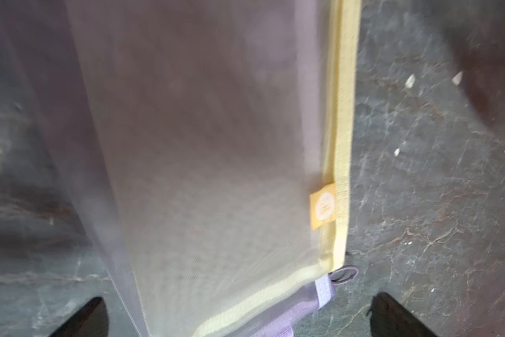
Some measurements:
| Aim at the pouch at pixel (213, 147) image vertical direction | Up. |
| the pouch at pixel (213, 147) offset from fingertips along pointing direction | 5.0 centimetres. |
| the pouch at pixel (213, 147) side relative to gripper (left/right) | Left. |
